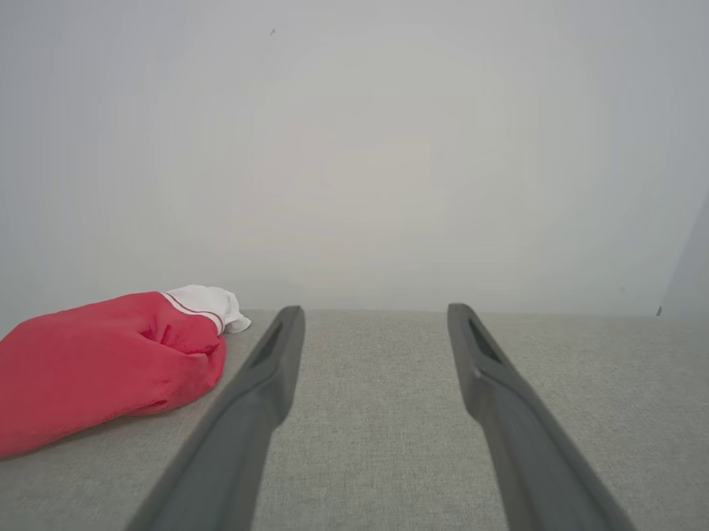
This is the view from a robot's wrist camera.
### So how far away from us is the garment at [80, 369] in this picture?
0.28 meters.

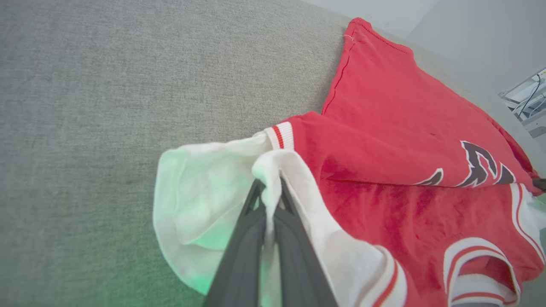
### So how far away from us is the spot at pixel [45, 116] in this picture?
0.10 meters.

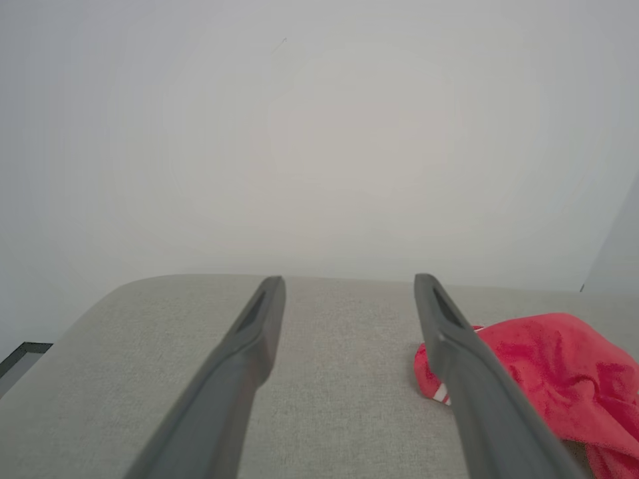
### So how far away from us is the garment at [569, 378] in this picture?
0.24 meters.

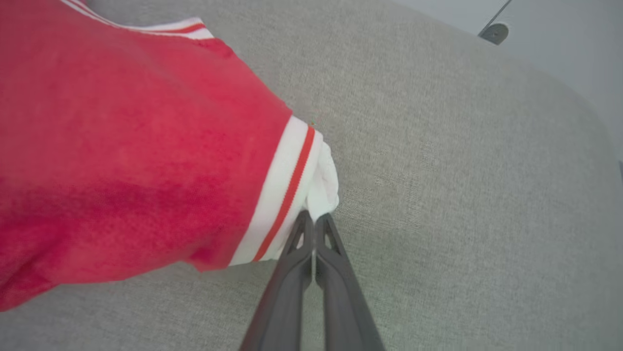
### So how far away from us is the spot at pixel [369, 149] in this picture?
0.18 meters.

